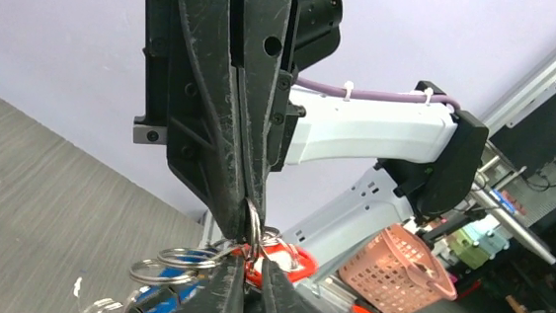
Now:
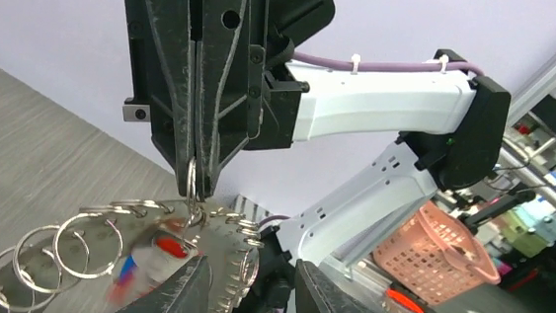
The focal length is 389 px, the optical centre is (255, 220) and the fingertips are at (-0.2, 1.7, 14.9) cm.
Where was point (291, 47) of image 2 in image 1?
[296, 72]
